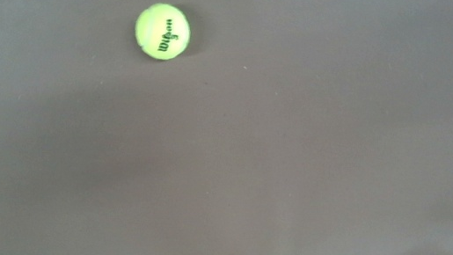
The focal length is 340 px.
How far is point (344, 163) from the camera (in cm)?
57.5
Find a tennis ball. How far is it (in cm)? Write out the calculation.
Location: (161, 26)
Opposite edges: (162, 3), (162, 59)
Size in the image = 59 - 3 = 56 px
Actual size ≈ 6.6 cm
Distance from the camera = focal length × actual size / size in the image = 340 × 6.6 / 56 = 40.1 cm
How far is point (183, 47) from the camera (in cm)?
44.5
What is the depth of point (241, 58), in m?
0.496
